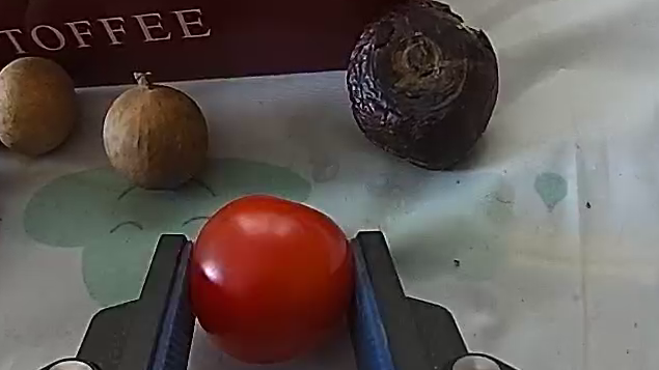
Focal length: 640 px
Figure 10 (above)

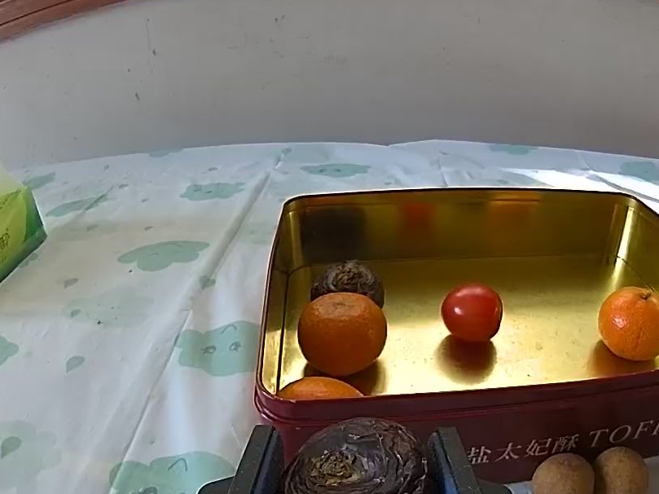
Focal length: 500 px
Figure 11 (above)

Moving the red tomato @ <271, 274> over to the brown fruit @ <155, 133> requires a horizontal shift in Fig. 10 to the left.
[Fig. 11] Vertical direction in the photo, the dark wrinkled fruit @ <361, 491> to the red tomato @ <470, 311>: up.
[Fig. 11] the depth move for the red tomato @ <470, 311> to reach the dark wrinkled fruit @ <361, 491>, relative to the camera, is closer
